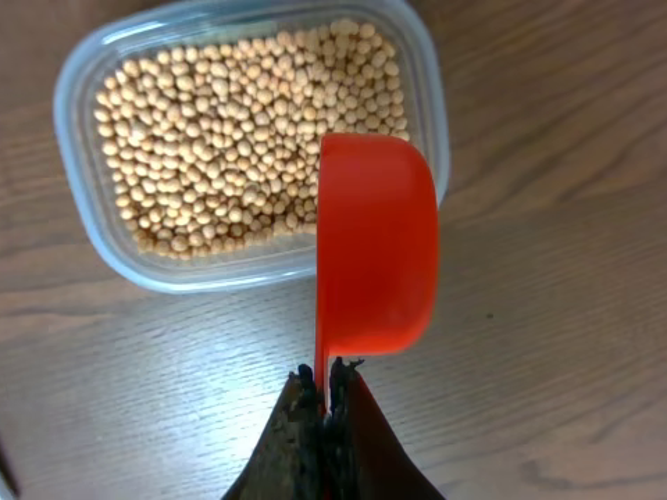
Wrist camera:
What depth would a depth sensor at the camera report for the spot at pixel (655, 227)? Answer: ~30.0 cm
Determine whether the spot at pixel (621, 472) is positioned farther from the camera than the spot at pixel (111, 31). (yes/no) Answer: yes
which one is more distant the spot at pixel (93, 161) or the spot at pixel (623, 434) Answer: the spot at pixel (623, 434)
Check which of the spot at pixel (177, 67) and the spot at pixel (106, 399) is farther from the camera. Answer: the spot at pixel (106, 399)
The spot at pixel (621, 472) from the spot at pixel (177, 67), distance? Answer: ~40.1 cm
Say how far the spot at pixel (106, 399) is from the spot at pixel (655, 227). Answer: ~37.0 cm
